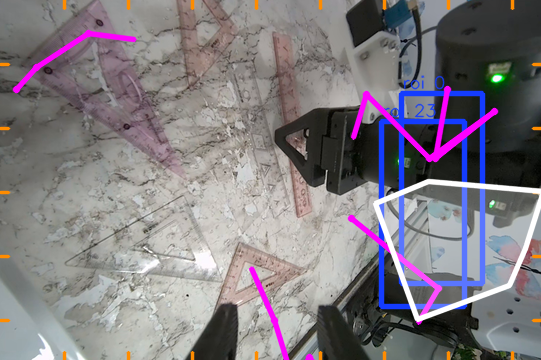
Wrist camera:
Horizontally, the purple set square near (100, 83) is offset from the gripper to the left.
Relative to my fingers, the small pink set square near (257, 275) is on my left.
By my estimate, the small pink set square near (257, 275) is 268 mm from the camera.
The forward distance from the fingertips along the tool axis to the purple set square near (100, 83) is 120 mm.
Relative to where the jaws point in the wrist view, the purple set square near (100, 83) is 66 mm up.
